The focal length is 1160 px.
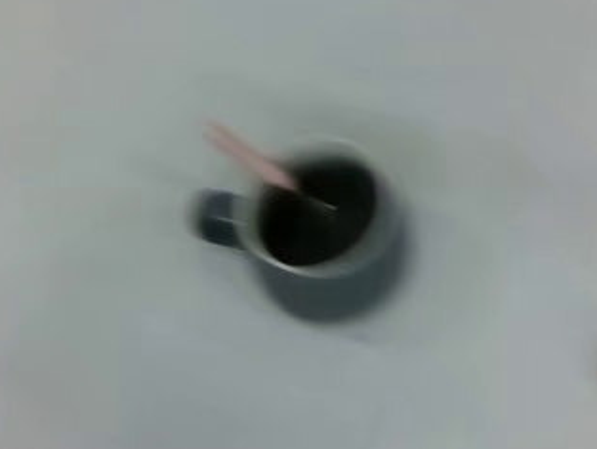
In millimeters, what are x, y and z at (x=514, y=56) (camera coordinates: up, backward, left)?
(103, -727, -132)

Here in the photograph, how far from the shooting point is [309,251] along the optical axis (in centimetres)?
66.6

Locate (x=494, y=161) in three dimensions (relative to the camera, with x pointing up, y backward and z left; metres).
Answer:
(0.037, -0.702, -0.117)

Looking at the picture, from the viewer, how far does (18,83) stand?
2.550ft

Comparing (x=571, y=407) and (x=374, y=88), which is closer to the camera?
(x=571, y=407)

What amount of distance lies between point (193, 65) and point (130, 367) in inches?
8.06

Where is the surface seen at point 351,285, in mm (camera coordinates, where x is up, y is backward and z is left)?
(-33, -627, -29)

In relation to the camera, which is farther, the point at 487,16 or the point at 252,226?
the point at 487,16

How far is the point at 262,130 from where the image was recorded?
0.735 m

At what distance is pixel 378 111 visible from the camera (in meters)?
0.727

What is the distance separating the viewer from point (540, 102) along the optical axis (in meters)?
0.712

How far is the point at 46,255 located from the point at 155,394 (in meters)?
0.119

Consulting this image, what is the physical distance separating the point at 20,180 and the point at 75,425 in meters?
0.170

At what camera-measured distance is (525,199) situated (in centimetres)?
69.0

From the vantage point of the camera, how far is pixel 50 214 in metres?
0.736

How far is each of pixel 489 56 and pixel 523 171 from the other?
80mm

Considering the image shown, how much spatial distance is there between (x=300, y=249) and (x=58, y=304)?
6.31 inches

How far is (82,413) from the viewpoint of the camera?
0.683 metres

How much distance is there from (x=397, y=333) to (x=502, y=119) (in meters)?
0.148

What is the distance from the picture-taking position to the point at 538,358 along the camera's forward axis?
2.145 feet
